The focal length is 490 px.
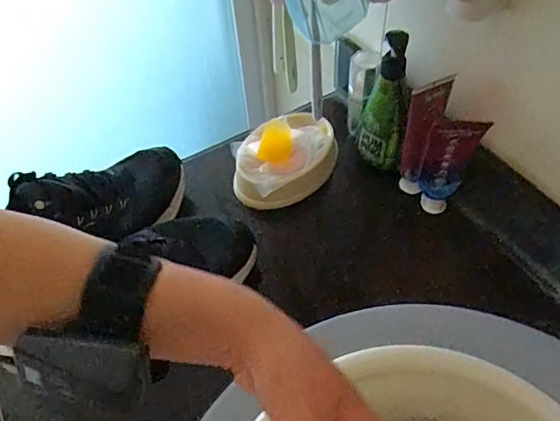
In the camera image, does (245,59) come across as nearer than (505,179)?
No

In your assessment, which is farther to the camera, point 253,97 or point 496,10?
point 253,97

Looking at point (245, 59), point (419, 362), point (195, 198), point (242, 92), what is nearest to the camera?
point (419, 362)

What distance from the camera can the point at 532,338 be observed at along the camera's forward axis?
1.570 ft

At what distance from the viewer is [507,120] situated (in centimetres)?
48.0

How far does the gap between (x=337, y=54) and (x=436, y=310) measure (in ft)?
1.24

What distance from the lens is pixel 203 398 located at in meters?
0.46

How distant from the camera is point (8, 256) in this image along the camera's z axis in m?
0.28

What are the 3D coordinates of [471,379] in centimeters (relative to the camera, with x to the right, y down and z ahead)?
(17.2, 15.2, 43.7)

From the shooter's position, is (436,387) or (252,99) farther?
(252,99)

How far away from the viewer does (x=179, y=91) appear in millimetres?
1139

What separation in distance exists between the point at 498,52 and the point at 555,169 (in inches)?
4.81

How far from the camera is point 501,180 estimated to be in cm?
51.7

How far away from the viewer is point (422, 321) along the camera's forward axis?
1.634 ft

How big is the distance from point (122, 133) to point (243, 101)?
1.363ft

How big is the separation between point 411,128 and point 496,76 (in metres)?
0.10

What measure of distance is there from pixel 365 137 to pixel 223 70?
1.889 feet

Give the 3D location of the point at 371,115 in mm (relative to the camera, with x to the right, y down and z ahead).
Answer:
(110, -114, 586)

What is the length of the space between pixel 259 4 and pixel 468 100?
480 mm

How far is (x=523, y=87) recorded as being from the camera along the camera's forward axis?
458mm

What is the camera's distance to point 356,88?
623 mm

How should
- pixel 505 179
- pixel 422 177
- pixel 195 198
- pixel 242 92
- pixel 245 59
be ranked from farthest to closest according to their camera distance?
1. pixel 242 92
2. pixel 245 59
3. pixel 195 198
4. pixel 422 177
5. pixel 505 179

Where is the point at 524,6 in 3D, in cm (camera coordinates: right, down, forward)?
(21.3, -17.7, 42.3)
